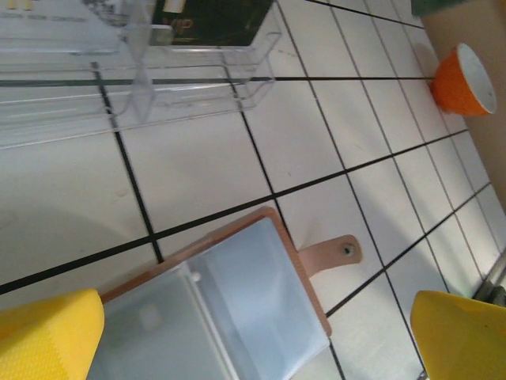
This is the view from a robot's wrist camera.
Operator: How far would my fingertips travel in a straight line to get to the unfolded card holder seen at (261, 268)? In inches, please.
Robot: Close to 4.5 in.
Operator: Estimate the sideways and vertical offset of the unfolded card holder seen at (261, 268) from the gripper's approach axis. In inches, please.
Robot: It's 0.2 in to the right and 2.6 in down in the gripper's frame.
